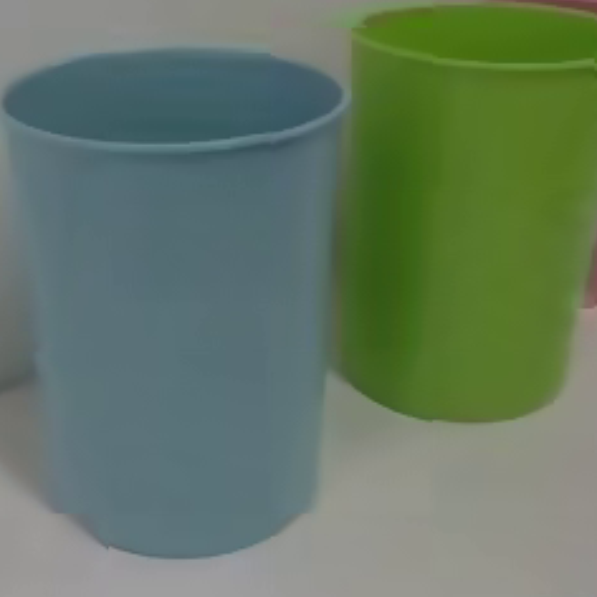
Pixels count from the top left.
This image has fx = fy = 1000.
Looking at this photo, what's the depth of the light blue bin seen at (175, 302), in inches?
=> 17.0 inches
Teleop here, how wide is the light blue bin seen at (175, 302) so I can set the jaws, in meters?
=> 0.141 meters
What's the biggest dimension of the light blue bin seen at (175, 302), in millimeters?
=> 267 millimeters
